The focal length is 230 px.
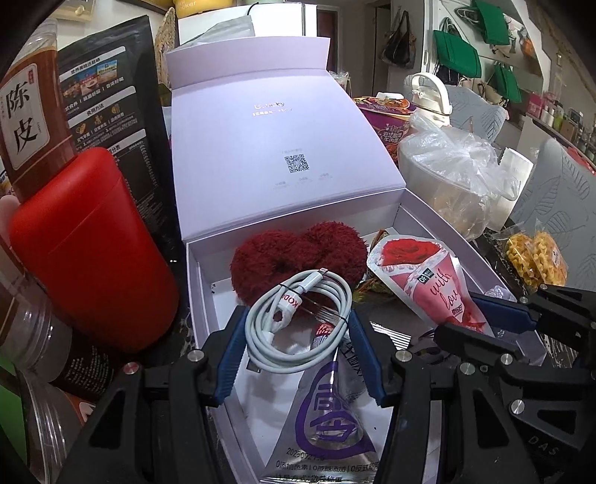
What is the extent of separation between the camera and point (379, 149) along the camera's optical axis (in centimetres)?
22.3

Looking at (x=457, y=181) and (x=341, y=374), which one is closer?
(x=341, y=374)

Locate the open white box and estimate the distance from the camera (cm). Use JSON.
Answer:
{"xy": [197, 283], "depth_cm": 15.8}

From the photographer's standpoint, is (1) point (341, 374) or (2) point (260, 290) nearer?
(1) point (341, 374)

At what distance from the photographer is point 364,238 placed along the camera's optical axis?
0.789 ft

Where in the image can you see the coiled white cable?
[298, 320]

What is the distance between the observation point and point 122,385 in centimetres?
5.2

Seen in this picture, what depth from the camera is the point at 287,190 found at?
0.189m

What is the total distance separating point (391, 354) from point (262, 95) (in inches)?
10.80

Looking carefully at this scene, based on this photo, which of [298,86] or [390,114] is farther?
[390,114]

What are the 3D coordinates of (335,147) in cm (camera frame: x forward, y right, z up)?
(21.1, 3.9, 10.6)

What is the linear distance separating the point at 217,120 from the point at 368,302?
22.5 cm

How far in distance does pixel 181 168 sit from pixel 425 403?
229 millimetres

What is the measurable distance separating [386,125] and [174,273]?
380 millimetres

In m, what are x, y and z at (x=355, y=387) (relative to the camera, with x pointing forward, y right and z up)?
(0.115, 0.035, -0.080)

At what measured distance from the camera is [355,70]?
2.360 m

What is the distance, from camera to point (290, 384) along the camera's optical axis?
14.4 centimetres

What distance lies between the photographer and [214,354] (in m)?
0.079

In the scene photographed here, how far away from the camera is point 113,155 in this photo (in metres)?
0.148
